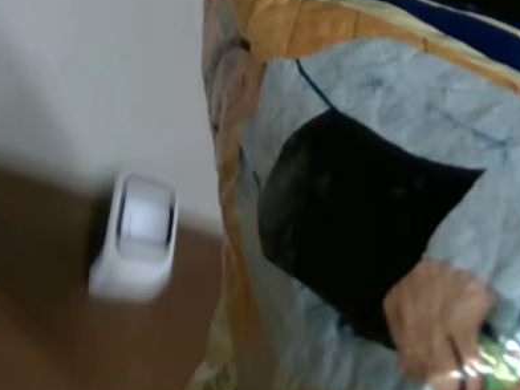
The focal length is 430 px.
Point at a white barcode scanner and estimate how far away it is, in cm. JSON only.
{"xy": [131, 265], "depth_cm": 50.6}
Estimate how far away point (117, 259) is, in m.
0.493
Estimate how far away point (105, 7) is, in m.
0.409
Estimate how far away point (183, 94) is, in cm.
50.6
